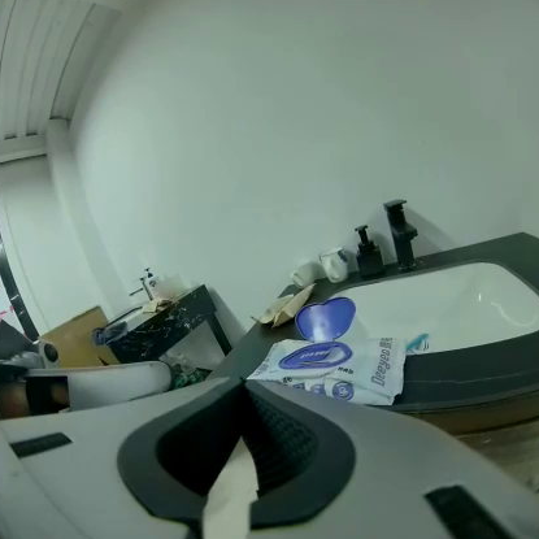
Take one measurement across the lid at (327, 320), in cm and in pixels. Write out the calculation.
Real size: about 10.5 cm
Opposite edges: (297, 330), (355, 312)
Size in the image = sqrt((355 - 297)^2 + (330 - 312)^2) = 61 px
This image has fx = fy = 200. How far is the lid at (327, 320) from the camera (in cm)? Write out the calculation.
Depth = focal length * real size / size in the image = 200 * 10.5 / 61 = 34.4 cm
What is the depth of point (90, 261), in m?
1.31
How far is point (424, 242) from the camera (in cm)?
44.1
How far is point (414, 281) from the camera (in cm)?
41.2
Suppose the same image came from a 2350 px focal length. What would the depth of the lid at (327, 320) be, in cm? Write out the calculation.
Depth = focal length * real size / size in the image = 2350 * 10.5 / 61 = 404.5 cm
